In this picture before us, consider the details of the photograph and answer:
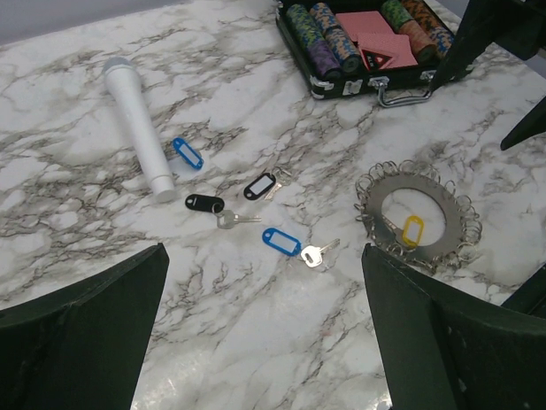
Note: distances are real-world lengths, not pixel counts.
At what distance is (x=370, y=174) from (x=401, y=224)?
0.081 meters

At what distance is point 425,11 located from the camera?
2.060ft

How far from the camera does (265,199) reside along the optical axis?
1.447 feet

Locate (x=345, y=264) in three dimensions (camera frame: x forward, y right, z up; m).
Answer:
(0.405, 0.085, -0.070)

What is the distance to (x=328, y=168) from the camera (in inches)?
18.75

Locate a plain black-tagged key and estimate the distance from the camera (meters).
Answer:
(203, 205), 0.424 meters

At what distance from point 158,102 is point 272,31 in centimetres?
25.8

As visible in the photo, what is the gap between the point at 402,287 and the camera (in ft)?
0.338

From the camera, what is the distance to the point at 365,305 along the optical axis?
38.2 centimetres

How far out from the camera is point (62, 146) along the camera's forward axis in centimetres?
45.5

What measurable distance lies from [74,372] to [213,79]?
0.523 meters

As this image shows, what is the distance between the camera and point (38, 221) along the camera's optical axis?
398 millimetres

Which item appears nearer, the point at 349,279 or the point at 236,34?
the point at 349,279

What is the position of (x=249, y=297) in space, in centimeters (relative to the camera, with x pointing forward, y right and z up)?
(37.5, -2.5, -10.0)

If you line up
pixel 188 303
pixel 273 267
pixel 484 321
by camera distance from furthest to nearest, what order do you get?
pixel 273 267
pixel 188 303
pixel 484 321

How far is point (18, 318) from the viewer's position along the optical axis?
2.91 inches

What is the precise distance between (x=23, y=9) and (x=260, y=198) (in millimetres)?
475

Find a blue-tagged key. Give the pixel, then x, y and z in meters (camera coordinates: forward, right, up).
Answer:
(281, 242), at (0.409, 0.011, -0.044)

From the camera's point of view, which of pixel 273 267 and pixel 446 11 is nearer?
pixel 273 267

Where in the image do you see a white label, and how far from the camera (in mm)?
[259, 184], 449 mm
